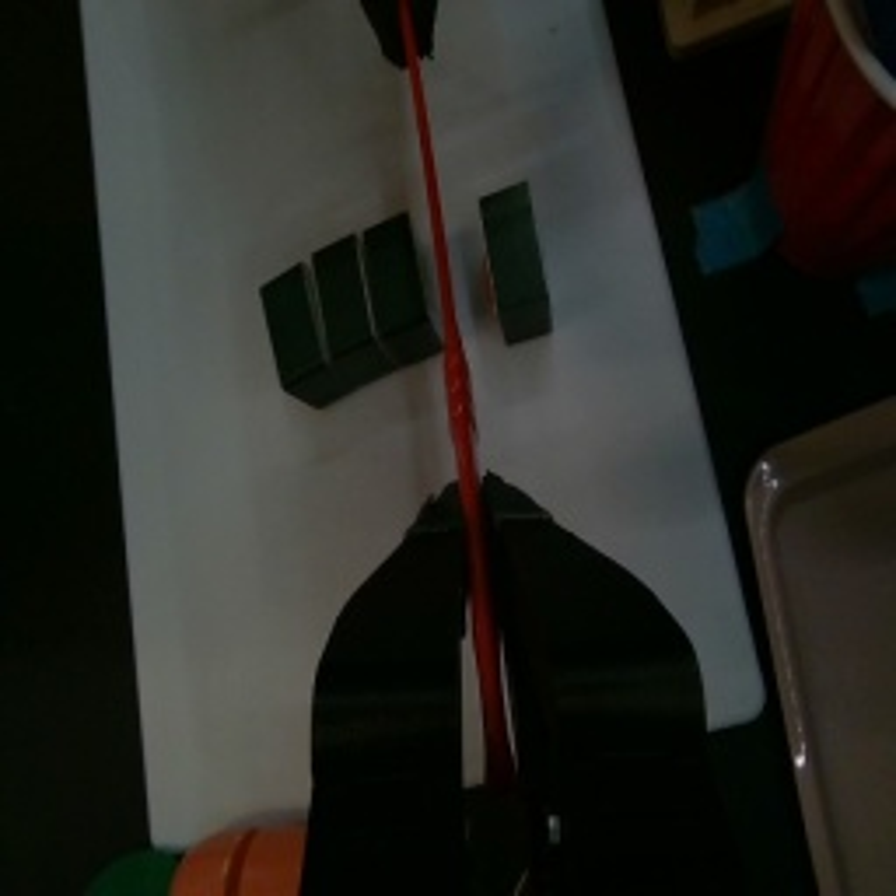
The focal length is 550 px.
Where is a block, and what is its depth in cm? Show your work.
Pixel: (516, 257)
Edges: (492, 267), (540, 258)
Span in pixels = sqrt((540 - 492)^2 + (267 - 258)^2) = 49 px
Physical span: about 1.8 cm
Depth = focal length * physical span / span in pixels = 550 * 1.8 / 49 = 20.2 cm
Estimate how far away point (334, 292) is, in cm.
21.9
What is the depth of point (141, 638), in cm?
26.4
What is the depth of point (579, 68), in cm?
25.0
